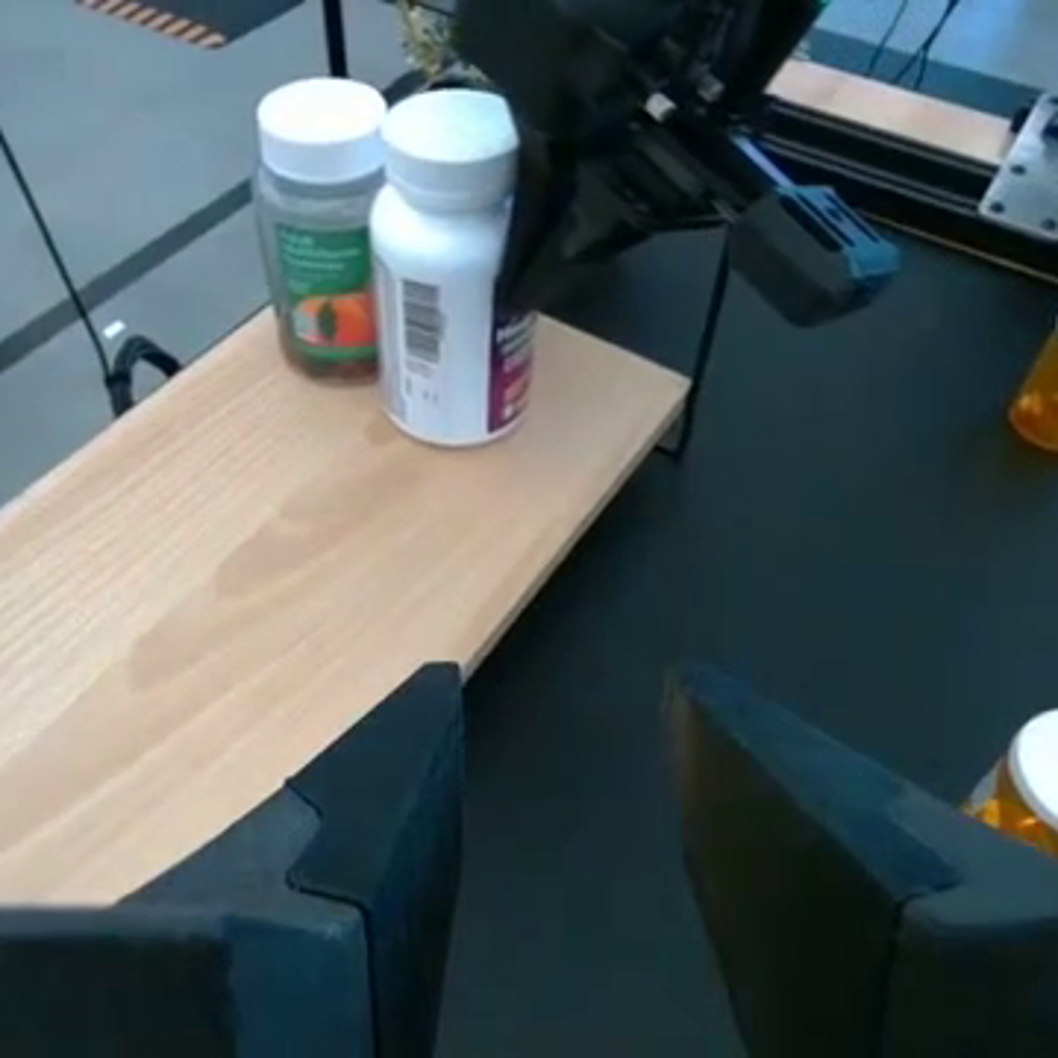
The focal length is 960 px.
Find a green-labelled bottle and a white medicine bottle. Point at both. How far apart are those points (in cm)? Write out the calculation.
Green-labelled bottle: at (315, 251), depth ~ 37.6 cm
White medicine bottle: at (448, 280), depth ~ 35.2 cm
Offset in the image plane ~ 5.6 cm
Depth offset = 37.6 - 35.2 = 2.4 cm
Distance = sqrt(offset in the image plane**2 + depth offset**2) = sqrt(5.6**2 + 2.4**2) = 6.1 cm
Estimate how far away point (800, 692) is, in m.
0.392
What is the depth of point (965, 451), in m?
0.487
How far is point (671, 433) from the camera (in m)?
0.487
